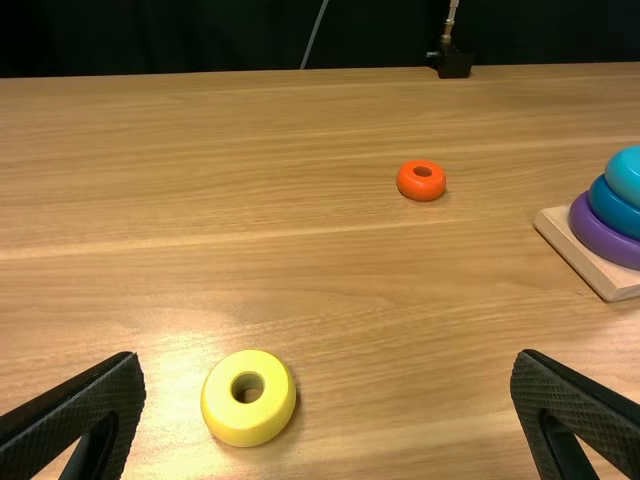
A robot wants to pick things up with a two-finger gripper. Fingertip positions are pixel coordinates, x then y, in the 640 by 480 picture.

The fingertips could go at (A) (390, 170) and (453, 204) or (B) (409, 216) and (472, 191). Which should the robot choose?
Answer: A

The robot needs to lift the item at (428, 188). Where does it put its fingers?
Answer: [[383, 179], [456, 193]]

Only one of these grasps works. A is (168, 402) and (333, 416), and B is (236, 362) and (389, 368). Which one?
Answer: A

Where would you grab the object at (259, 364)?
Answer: [[183, 426], [313, 383]]

